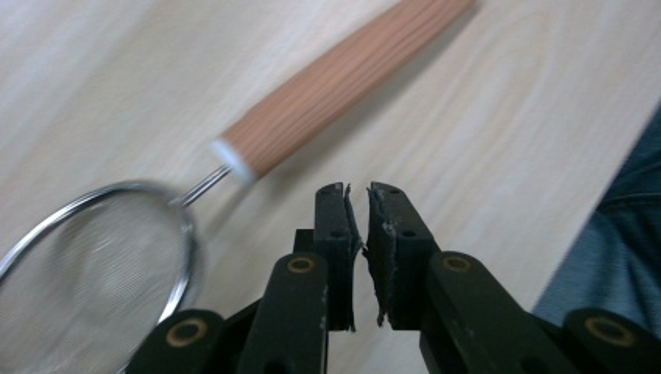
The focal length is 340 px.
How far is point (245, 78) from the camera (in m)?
0.13
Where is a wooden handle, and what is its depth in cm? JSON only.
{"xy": [306, 103], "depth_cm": 11.8}
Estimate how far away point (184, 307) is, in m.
0.12
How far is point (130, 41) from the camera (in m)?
0.13
